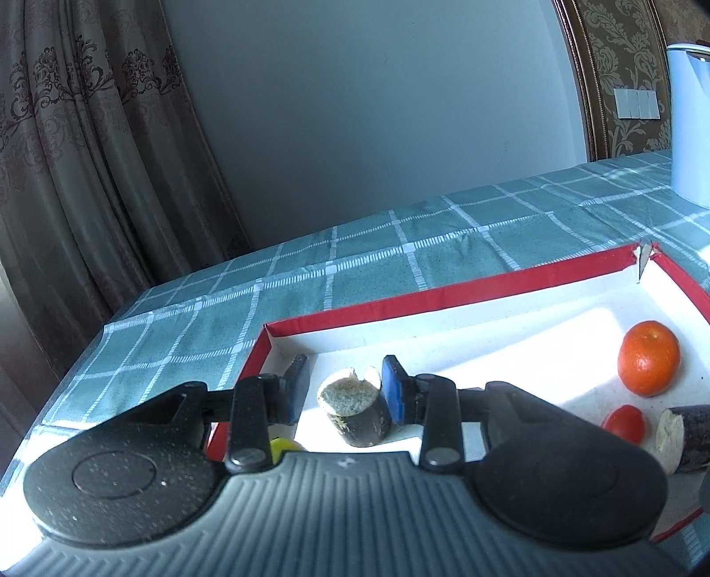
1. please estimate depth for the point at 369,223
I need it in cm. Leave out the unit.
48
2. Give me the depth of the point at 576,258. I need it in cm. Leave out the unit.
20
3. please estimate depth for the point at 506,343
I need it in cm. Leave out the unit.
20
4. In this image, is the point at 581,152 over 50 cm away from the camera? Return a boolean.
True
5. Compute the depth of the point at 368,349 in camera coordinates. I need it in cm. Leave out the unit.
24
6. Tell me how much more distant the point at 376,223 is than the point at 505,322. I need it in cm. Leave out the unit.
26
